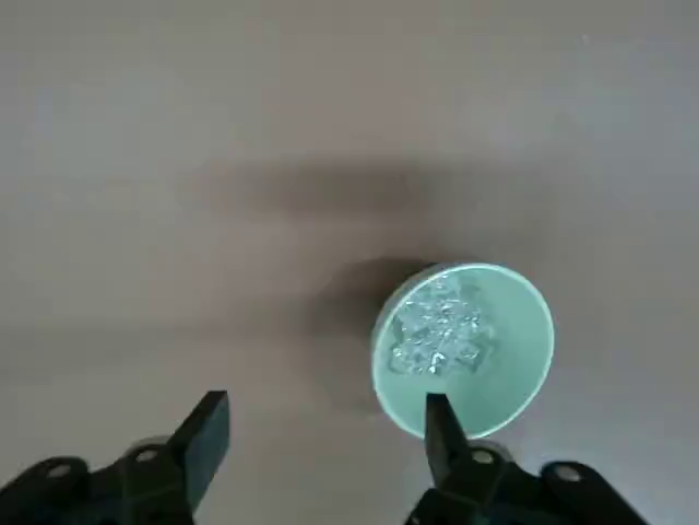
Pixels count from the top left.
Input: From the wrist camera view, how far is the small pale green bowl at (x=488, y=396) from the fingertips?
Output: About 15.0 cm
